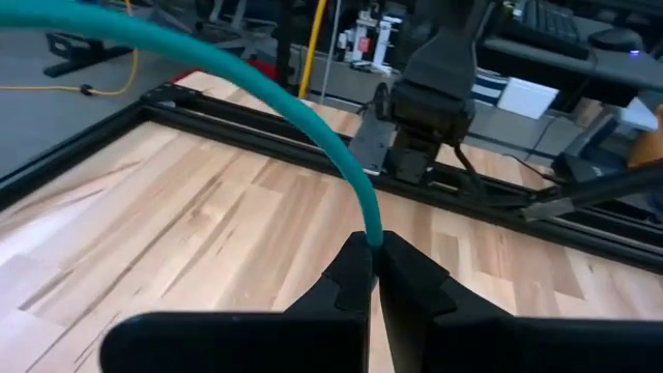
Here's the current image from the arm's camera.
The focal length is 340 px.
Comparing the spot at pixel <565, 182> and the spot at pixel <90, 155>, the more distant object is the spot at pixel <565, 182>.
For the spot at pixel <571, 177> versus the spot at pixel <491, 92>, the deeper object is the spot at pixel <491, 92>.
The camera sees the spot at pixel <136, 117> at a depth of 44.7 centimeters.
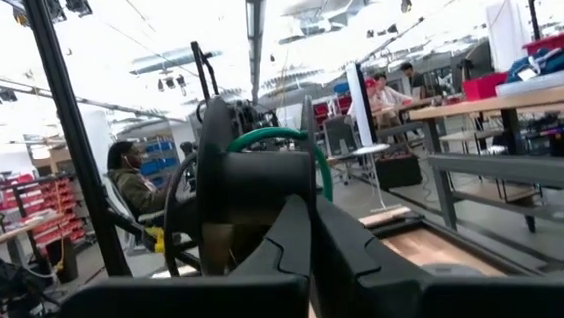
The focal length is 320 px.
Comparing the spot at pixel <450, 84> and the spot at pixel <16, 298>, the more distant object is the spot at pixel <450, 84>.
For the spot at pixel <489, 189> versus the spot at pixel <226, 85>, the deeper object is the spot at pixel <226, 85>.
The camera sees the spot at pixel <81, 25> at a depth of 383.2 centimeters.
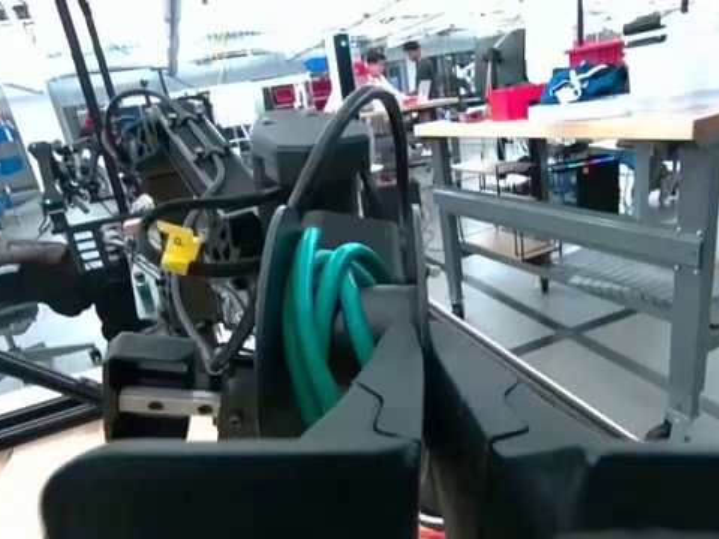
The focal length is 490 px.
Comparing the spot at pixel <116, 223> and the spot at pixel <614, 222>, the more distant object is the spot at pixel <116, 223>.
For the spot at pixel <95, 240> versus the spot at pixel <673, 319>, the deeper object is the spot at pixel <95, 240>.
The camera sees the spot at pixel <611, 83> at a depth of 137.5 centimeters.
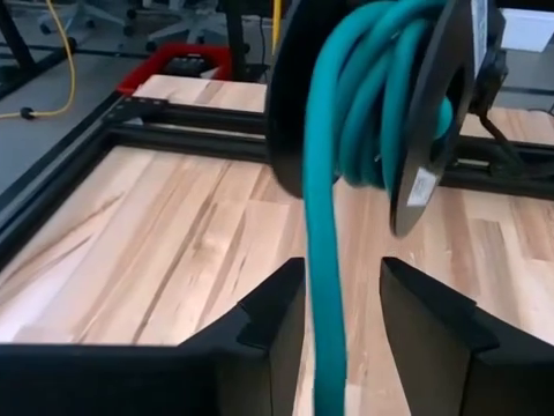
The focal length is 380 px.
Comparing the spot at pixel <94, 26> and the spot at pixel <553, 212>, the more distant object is the spot at pixel <94, 26>.
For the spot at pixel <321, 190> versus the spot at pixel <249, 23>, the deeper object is the spot at pixel <249, 23>.
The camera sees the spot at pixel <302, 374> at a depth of 25.8 centimeters.
